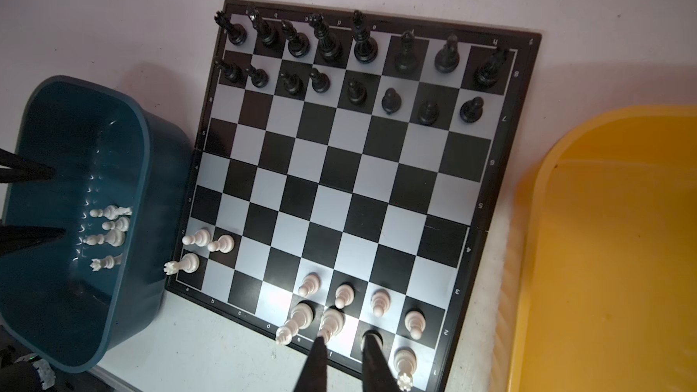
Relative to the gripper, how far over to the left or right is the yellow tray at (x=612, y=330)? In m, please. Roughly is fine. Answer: From here, 0.20 m right.
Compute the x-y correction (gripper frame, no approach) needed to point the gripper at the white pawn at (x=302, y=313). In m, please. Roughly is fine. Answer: It's 0.03 m left and 0.09 m down.
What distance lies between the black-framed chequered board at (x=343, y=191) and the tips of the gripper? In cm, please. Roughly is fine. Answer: Approximately 14 cm.
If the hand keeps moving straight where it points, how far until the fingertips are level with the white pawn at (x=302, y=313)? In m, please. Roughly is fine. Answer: About 0.10 m along the axis.
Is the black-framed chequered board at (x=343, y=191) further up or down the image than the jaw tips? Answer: In the image, the black-framed chequered board at (x=343, y=191) appears further up.
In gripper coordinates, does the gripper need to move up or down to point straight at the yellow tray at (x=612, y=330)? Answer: You'd move down.
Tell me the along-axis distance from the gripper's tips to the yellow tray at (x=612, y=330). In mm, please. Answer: Around 67 mm to go.
